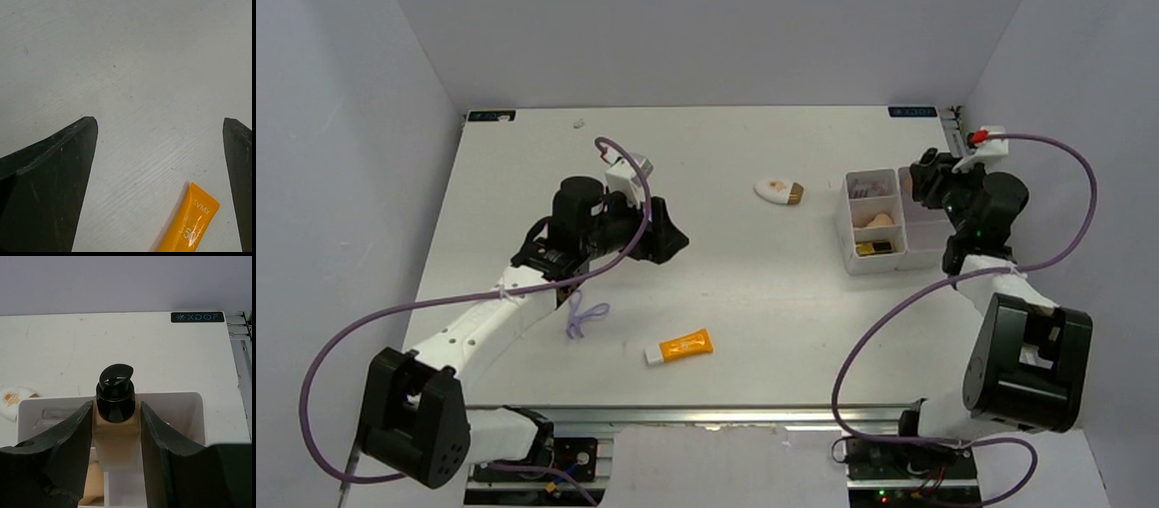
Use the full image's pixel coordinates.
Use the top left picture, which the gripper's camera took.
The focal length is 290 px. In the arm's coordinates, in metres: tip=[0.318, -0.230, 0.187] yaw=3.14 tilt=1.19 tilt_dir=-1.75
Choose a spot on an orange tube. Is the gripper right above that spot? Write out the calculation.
Orange tube: at (186, 233)
Going straight down, the gripper lands at: (100, 148)
Gap right in the image: about 0.089 m
Gap up in the image: about -0.085 m
Image right, in the arm's axes = (cos(yaw), sin(yaw)) = (cos(3.14), sin(3.14)) = (-1.000, 0.002)
Image up, in the arm's axes = (-sin(yaw), cos(yaw)) = (-0.002, -1.000)
Move = gap right * image right + gap up * image up = 0.089 * (-1.000, 0.002) + (-0.085) * (-0.002, -1.000) = (-0.089, 0.085) m
New position = tip + move = (0.318, -0.230) + (-0.089, 0.085) = (0.229, -0.145) m
Distance to move = sqrt((-0.089)^2 + 0.085^2) = 0.123 m
Lined up (within 0.02 m)? 0.123 >= 0.02, so no
